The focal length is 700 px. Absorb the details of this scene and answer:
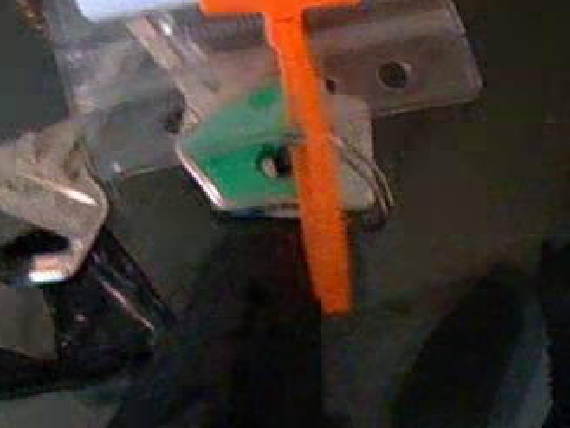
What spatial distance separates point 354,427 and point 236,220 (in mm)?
37

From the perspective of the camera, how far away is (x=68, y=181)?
11.2 centimetres

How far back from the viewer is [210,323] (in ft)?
0.254

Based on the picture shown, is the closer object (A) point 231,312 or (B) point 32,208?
(A) point 231,312

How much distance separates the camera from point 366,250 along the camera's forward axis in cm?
11.6

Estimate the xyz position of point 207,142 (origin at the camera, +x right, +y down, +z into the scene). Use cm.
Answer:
(-1.1, -1.0, 10.4)

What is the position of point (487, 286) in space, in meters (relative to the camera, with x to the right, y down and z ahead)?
(0.034, 0.012, 0.115)

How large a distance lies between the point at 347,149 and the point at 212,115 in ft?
0.067

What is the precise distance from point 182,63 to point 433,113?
43mm

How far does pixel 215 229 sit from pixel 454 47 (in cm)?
5.1

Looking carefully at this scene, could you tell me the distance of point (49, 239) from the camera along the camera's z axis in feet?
0.366

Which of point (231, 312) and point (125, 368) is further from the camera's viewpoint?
point (125, 368)

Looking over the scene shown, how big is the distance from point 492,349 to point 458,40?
0.173 feet

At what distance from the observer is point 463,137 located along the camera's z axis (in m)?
0.120

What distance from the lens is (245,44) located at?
109mm

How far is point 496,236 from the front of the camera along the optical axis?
11.6 cm

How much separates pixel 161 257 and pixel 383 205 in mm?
36

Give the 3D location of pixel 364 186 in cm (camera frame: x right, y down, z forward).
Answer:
(1.2, -0.4, 10.4)

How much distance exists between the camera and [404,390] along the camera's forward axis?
111 mm

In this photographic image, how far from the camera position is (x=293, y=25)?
4.02 inches

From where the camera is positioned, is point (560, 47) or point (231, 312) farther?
point (560, 47)
